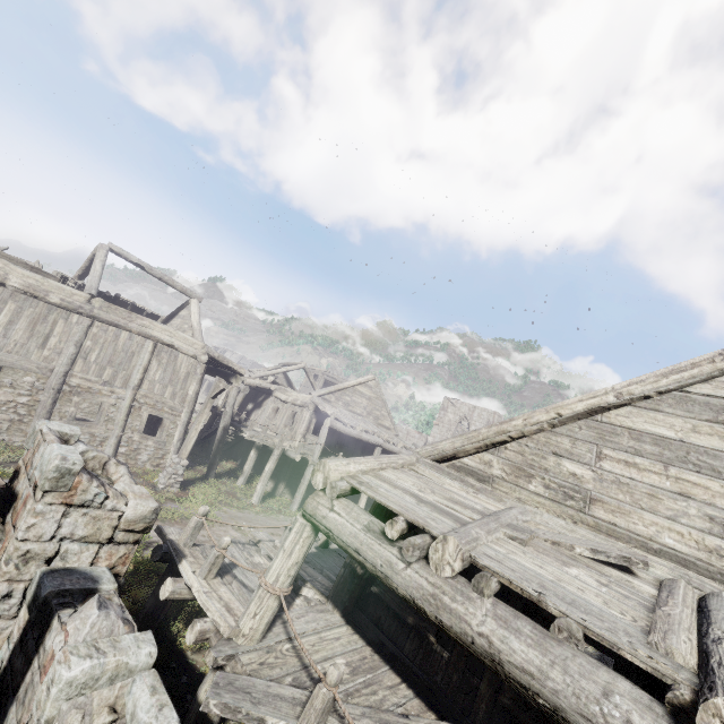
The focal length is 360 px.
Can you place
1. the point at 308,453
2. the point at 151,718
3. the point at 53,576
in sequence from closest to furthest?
1. the point at 151,718
2. the point at 53,576
3. the point at 308,453

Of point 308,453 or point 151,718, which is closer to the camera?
point 151,718

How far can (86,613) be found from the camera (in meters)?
3.58

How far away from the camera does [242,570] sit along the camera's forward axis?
279 inches

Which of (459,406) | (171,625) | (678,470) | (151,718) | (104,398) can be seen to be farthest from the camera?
(459,406)

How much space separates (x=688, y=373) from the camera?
202 inches

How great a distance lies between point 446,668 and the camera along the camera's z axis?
17.6 ft

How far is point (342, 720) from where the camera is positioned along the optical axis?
4.34m

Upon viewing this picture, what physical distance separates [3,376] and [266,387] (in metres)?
13.8

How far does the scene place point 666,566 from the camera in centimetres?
445

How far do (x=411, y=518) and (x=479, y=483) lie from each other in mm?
2248

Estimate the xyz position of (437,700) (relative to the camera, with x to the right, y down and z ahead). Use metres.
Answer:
(1.09, 4.89, 5.22)

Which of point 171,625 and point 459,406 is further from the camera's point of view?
point 459,406

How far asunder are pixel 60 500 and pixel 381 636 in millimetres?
5197

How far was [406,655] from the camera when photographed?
575 cm

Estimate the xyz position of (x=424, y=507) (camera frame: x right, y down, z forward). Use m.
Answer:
(0.87, 2.02, 5.04)

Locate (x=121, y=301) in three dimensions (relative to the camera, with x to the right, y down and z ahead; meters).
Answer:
(-13.74, -3.46, 20.69)

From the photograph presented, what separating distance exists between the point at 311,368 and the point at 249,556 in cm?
3983

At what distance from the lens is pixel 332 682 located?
408 cm

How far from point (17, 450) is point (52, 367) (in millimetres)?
2979

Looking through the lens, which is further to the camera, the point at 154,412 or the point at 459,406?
the point at 459,406

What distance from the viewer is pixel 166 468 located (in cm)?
1441

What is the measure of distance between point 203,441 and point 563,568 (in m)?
24.4
